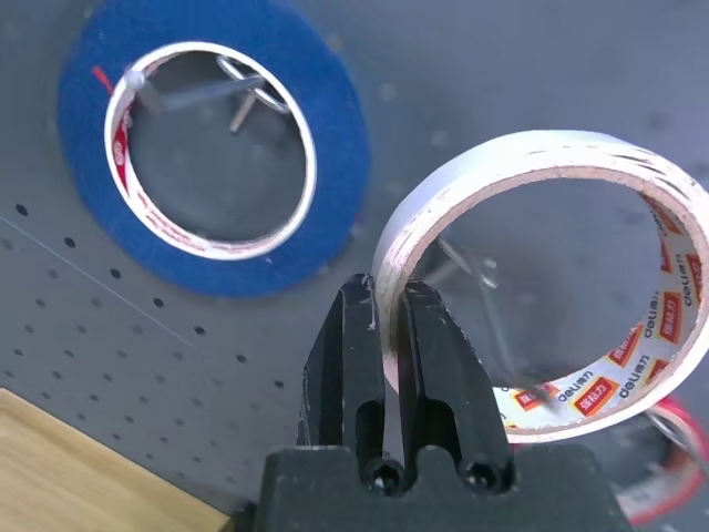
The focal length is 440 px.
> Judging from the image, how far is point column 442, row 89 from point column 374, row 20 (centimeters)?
3.3
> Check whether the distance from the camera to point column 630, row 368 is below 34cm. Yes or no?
yes
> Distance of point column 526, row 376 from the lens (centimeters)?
20.9
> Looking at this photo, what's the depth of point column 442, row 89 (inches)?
6.1
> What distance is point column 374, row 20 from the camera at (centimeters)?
14.8
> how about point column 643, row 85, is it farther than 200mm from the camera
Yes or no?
no
